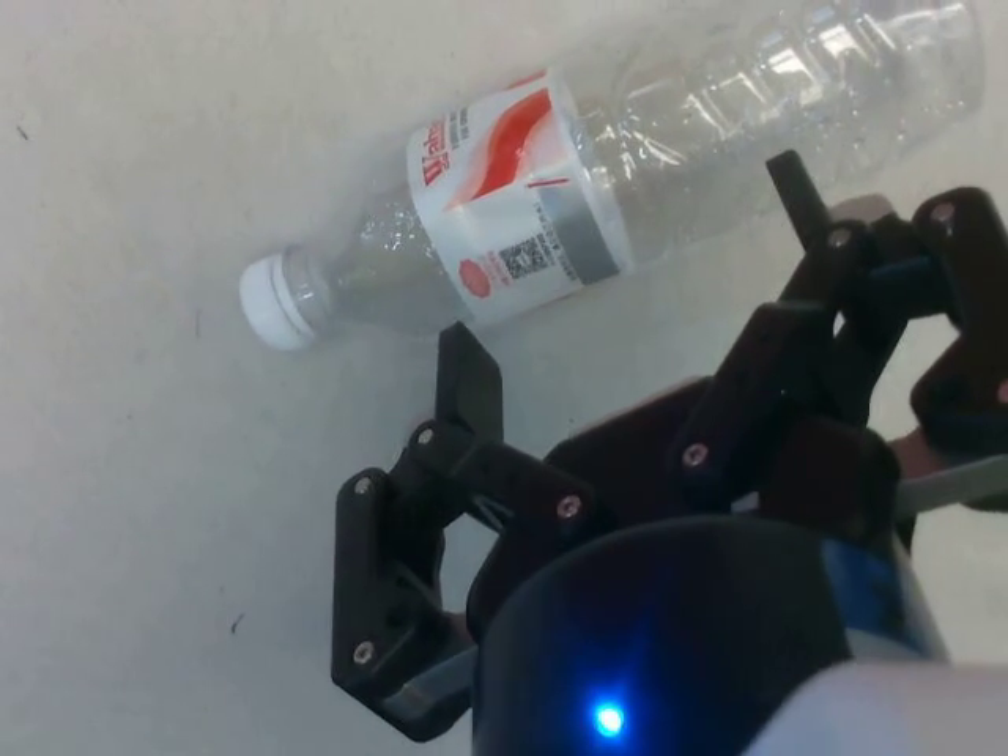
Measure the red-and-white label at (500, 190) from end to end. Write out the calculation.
Real size ≈ 6.1 cm
Edge pixels: (469, 107), (542, 303)
Size in pixels = √((542 - 469)² + (303 - 107)²) = 209 px
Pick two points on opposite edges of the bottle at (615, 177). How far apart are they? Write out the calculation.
Real size ≈ 6.5 cm
Edge pixels: (566, 58), (650, 260)
Size in pixels = √((650 - 566)² + (260 - 58)²) = 219 px
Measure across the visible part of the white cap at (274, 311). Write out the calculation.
Real size ≈ 3.0 cm
Edge pixels: (255, 264), (291, 350)
Size in pixels = √((291 - 255)² + (350 - 264)²) = 93 px
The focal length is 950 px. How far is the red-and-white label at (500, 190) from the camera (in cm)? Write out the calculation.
Distance = focal length · real size / size in pixels = 950 · 6.1 / 209 = 27.7 cm
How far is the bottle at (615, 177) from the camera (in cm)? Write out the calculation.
Distance = focal length · real size / size in pixels = 950 · 6.5 / 219 = 28.2 cm
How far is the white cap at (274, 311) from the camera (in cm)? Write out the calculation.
Distance = focal length · real size / size in pixels = 950 · 3.0 / 93 = 30.6 cm
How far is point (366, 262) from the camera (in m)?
0.28
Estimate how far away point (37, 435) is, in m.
0.39
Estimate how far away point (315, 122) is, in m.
0.31
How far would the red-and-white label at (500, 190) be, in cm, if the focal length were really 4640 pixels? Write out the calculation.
Distance = focal length · real size / size in pixels = 4640 · 6.1 / 209 = 135.4 cm
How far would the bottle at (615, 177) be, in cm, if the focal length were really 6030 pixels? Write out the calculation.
Distance = focal length · real size / size in pixels = 6030 · 6.5 / 219 = 179.0 cm
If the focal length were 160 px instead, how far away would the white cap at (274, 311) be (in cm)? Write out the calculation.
Distance = focal length · real size / size in pixels = 160 · 3.0 / 93 = 5.2 cm
